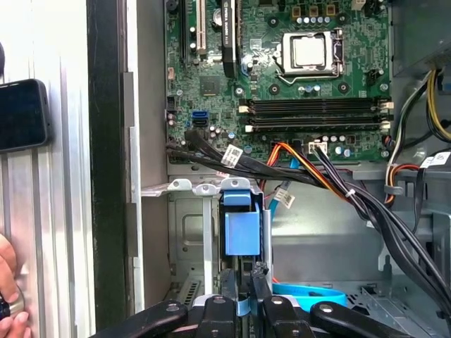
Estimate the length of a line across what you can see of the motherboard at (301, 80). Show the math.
Physical span ≈ 24.5 cm
Endpoints: (167, 80), (389, 80)
Span in pixels = 389 - 167 = 222 px
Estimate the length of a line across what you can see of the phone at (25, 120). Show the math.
Physical span ≈ 8.2 cm
Endpoints: (25, 79), (25, 148)
Span in pixels = 148 - 79 = 69 px
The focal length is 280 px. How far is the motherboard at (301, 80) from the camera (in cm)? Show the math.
Depth = focal length · physical span / span in pixels = 280 · 24.5 / 222 = 30.9 cm
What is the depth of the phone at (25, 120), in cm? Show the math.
Depth = focal length · physical span / span in pixels = 280 · 8.2 / 69 = 33.3 cm
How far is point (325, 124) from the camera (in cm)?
29.3
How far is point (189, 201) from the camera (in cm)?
32.9
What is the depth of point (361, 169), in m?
0.31
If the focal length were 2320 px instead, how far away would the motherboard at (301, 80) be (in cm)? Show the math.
Depth = focal length · physical span / span in pixels = 2320 · 24.5 / 222 = 256.0 cm
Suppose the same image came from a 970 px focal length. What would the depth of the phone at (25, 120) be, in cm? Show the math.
Depth = focal length · physical span / span in pixels = 970 · 8.2 / 69 = 115.3 cm
